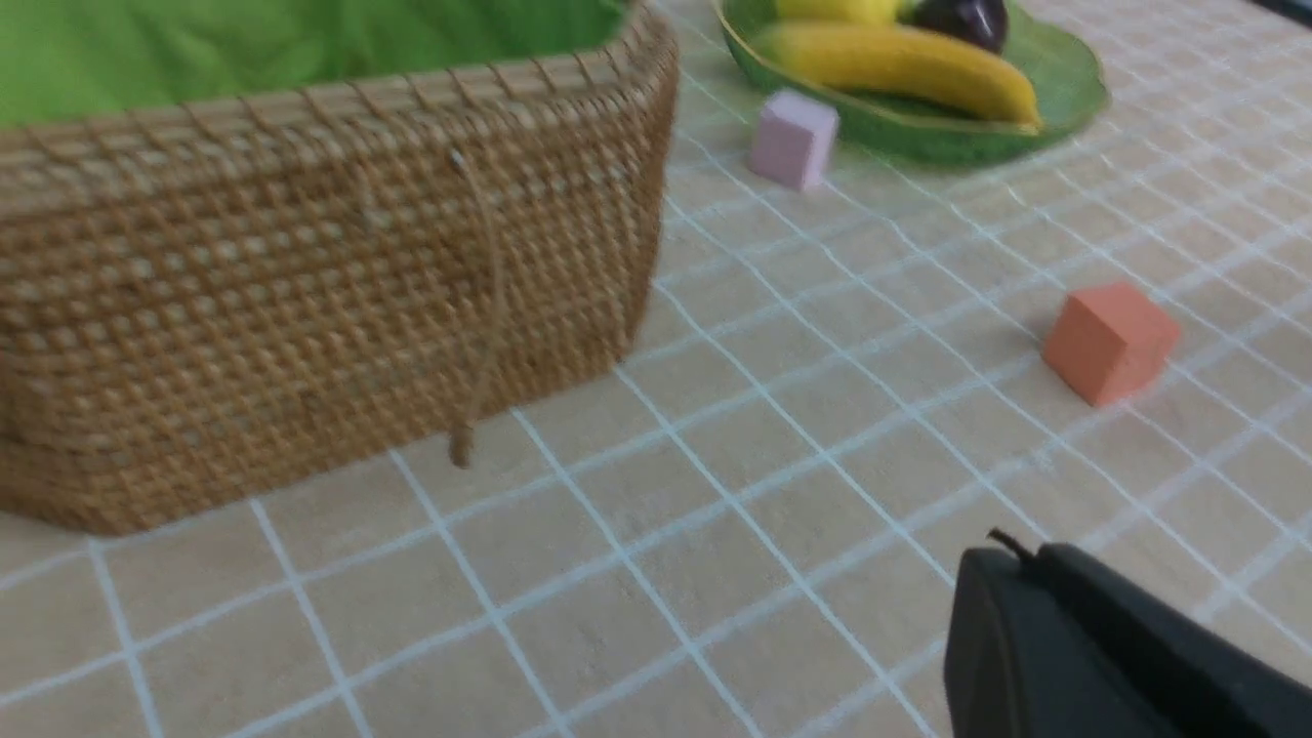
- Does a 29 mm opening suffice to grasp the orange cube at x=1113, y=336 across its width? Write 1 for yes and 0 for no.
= 0
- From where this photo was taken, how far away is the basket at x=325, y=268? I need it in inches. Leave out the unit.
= 10.4
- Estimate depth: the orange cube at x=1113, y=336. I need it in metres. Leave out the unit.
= 0.408
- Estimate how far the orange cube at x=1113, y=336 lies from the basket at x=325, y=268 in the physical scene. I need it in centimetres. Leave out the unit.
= 32.7
